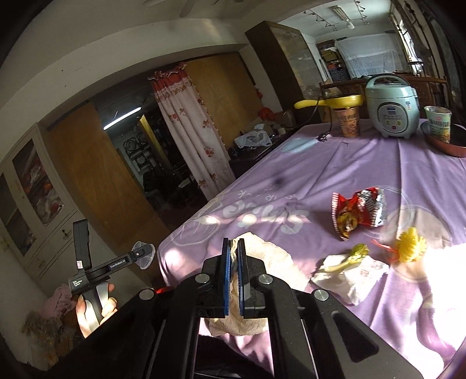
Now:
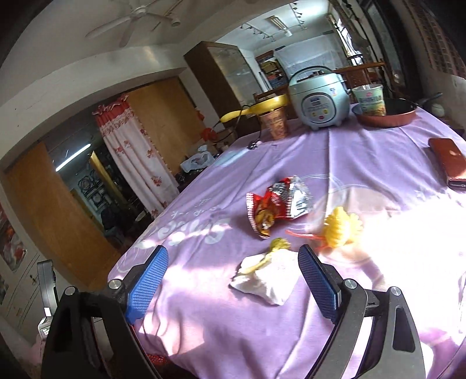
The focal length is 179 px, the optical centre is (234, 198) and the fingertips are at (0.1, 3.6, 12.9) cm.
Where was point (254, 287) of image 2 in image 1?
[335, 285]
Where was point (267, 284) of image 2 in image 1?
[353, 285]
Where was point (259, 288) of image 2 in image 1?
[340, 288]
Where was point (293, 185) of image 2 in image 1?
[380, 197]
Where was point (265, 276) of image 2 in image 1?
[353, 279]
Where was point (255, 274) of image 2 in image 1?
[343, 274]
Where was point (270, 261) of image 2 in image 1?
[356, 264]
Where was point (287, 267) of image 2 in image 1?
[369, 272]
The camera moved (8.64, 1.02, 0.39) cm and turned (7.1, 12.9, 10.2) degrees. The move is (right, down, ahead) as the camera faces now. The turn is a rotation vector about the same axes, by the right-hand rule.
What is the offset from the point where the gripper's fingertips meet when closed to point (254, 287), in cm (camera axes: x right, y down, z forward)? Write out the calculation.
Match in image 1: (335, 285)
Lens distortion: too large to triangulate
Depth ≈ 19.8 cm
Right of the camera ≈ 2.4 cm
Down from the camera ≈ 10.8 cm
From the fingertips = (right, down, depth) − fingertips = (2.4, 10.8, 19.8) − (0.1, 3.6, 12.9) = (2.3, 7.2, 6.9) cm
Would the fingertips close on that exact spot? no
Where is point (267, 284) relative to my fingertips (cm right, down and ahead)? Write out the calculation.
Match in image 1: (353, 285)
Lens distortion: too large to triangulate
Depth ≈ 17.5 cm
Right of the camera ≈ 3.6 cm
Down from the camera ≈ 9.2 cm
From the fingertips = (right, down, depth) − fingertips = (3.6, 9.2, 17.5) − (0.1, 3.6, 12.9) = (3.5, 5.6, 4.6) cm
Would the fingertips close on that exact spot? no
